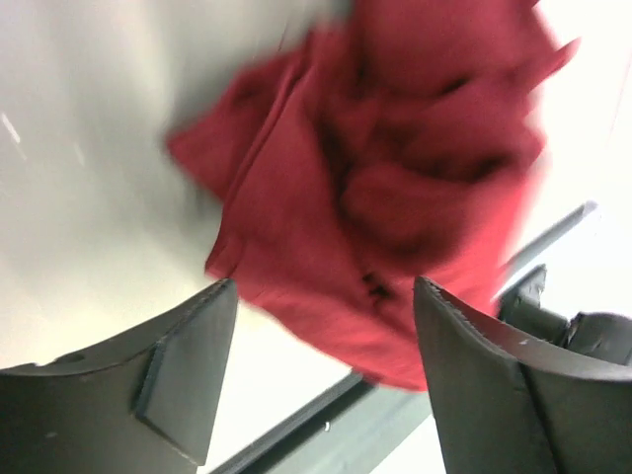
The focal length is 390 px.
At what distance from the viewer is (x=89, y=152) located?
14.4cm

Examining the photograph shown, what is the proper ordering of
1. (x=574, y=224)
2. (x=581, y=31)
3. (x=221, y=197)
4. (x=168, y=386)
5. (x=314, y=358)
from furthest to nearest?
(x=574, y=224) → (x=581, y=31) → (x=314, y=358) → (x=221, y=197) → (x=168, y=386)

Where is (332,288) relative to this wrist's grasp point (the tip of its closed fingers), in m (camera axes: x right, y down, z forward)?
(0.004, 0.002, 0.012)

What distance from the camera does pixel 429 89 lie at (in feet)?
0.561

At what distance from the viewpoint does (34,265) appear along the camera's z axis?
145mm

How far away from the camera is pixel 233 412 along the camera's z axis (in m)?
0.242

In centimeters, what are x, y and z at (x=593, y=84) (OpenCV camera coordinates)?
(30.9, -17.4, 43.2)

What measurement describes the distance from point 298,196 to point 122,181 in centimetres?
7.1

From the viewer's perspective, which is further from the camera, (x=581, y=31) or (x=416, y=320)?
(x=581, y=31)

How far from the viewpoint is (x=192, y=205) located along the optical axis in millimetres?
177

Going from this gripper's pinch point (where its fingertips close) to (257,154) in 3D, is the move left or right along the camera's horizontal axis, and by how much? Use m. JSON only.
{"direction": "left", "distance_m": 0.026}

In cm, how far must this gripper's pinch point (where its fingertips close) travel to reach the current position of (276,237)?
3.0

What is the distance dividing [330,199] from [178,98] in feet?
0.247

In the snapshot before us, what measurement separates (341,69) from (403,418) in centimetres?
35.1

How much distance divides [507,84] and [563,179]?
38.2cm

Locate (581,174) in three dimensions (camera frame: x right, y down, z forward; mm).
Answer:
(346, -84, 508)

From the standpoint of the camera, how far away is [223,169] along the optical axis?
0.538ft

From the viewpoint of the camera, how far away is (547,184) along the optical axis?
44.6 centimetres

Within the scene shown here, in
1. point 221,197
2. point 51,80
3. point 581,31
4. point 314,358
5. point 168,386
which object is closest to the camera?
point 168,386

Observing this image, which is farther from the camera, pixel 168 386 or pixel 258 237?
pixel 258 237

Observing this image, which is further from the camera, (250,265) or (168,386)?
(250,265)

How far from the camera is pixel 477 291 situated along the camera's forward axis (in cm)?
15.9

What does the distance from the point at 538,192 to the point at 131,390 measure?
46.9 cm

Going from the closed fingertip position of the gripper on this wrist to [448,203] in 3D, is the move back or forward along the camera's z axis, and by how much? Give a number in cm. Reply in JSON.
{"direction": "back", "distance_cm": 2.0}

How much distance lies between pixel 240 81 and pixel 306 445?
0.273m

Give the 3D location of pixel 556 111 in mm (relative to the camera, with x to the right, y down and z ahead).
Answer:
(242, -130, 392)

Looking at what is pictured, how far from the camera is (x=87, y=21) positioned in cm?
13.0
